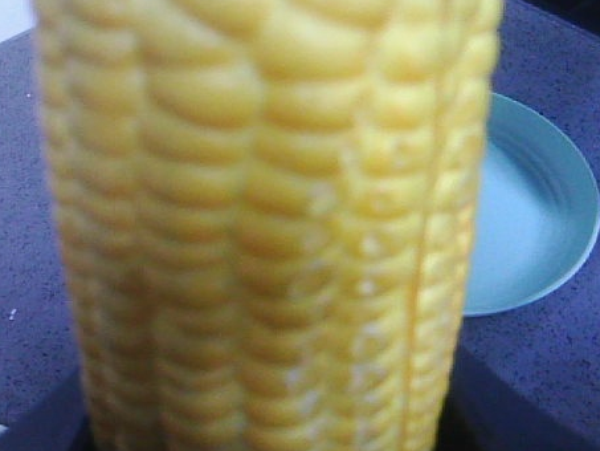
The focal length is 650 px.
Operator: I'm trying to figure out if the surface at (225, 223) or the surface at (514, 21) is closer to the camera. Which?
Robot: The surface at (225, 223) is closer.
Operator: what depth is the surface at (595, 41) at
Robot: About 562 millimetres.
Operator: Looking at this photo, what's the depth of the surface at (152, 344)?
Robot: Its depth is about 73 millimetres.
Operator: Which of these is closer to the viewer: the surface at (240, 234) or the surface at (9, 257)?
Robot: Pretty sure it's the surface at (240, 234).
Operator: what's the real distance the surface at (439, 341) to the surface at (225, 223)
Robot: ~33 millimetres
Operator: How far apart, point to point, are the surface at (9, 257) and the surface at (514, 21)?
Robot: Looks like 461 millimetres.
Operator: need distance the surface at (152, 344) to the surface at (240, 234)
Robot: Around 19 millimetres, point to point.
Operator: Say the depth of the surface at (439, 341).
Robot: Close to 81 millimetres.
